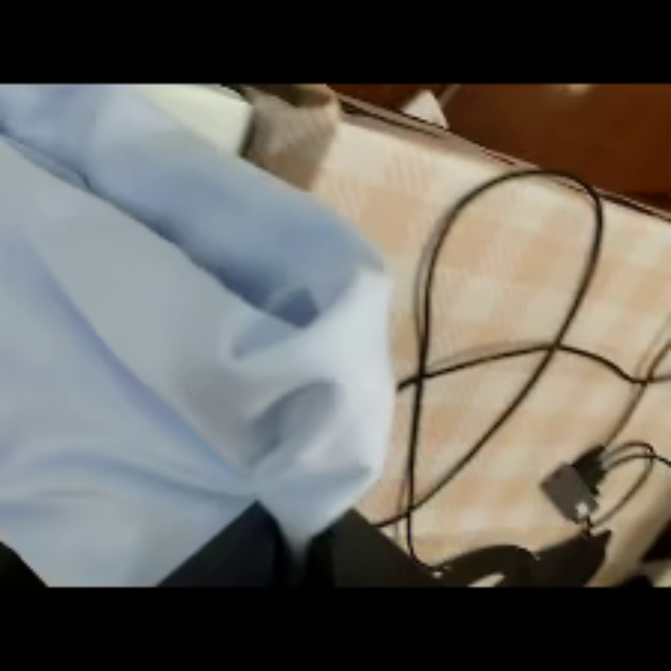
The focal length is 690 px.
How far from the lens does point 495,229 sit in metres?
0.424

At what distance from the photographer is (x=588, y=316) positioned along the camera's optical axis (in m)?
0.519

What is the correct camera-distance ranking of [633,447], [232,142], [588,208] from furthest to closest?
[633,447], [588,208], [232,142]

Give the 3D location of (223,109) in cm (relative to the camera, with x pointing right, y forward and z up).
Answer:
(-3.2, 32.8, 12.6)

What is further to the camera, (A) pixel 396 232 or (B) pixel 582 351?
(B) pixel 582 351

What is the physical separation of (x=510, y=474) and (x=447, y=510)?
6.7 centimetres

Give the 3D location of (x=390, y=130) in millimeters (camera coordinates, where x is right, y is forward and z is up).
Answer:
(53, 364, 129)

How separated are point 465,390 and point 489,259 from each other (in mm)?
112

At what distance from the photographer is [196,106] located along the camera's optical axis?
320mm

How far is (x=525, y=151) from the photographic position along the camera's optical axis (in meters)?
1.323

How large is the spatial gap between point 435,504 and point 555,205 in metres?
0.265

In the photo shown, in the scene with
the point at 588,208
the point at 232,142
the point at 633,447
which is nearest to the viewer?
the point at 232,142

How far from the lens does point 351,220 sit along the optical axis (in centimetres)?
37.5

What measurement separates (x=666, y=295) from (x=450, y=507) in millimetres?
244

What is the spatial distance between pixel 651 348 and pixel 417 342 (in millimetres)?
261

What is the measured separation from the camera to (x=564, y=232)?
451mm

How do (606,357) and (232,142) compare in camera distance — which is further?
(606,357)

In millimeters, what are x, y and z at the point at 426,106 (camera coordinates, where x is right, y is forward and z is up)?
(236, 1195, 466)

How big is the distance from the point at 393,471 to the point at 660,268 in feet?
0.834

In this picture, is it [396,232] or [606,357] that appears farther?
[606,357]

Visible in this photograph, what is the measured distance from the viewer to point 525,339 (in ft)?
1.649

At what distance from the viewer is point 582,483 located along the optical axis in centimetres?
63.8

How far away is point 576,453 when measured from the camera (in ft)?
2.095
